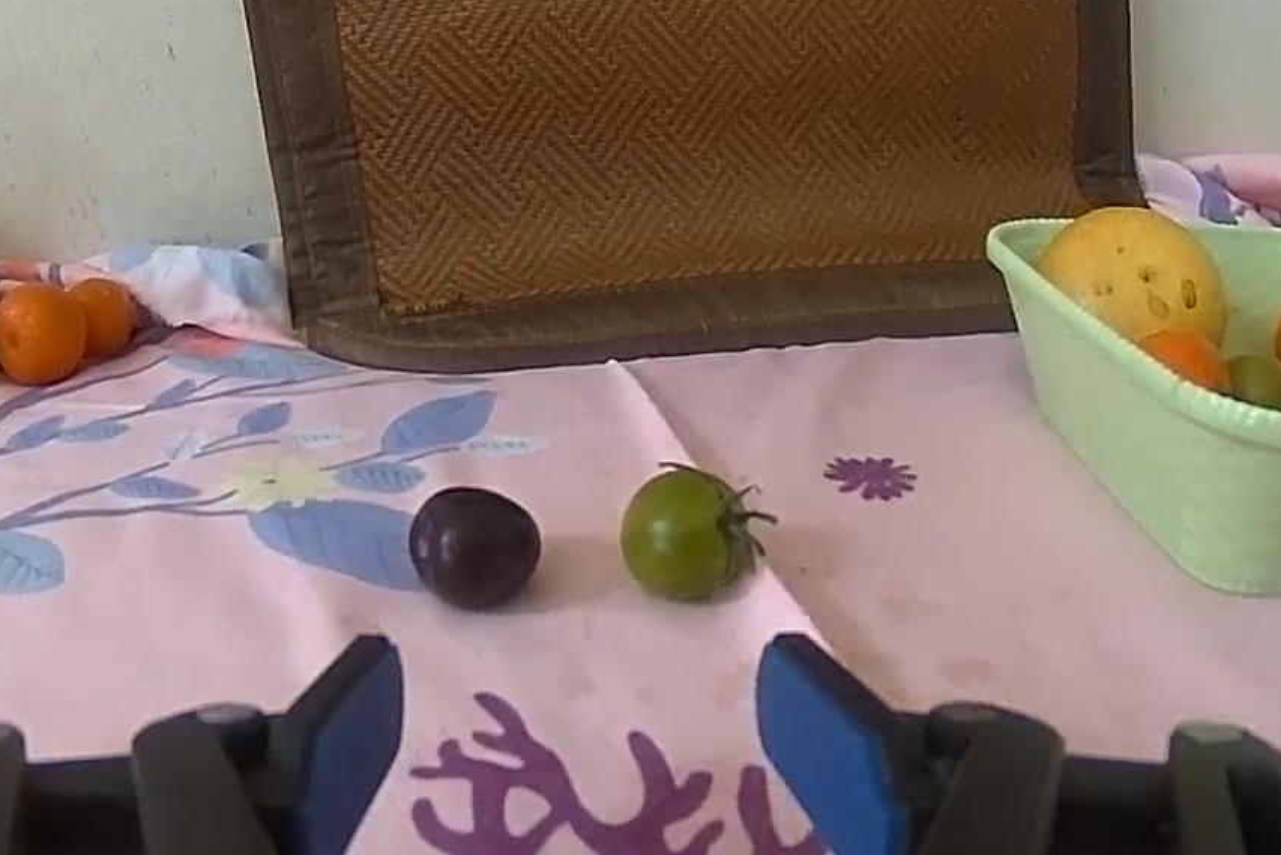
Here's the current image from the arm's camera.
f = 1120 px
Question: Is the green fruit seen at (690, 543) too wide to go between the gripper's fingers at their full opening of 42mm?
Answer: nope

Question: The yellow fruit seen at (1124, 265) is the destination. Which way should the green fruit seen at (690, 543) be pushed: left or right?
Answer: right

Question: On screen, relative to the green fruit seen at (690, 543), is the yellow fruit seen at (1124, 265) up or down?
Answer: up

Question: Moving the green fruit seen at (690, 543) toward the pale green basket seen at (1265, 502): is that a move to the left or to the right in this view?
Answer: right

Question: in the picture, is the yellow fruit seen at (1124, 265) down or up relative to the pale green basket seen at (1265, 502)?
Answer: up

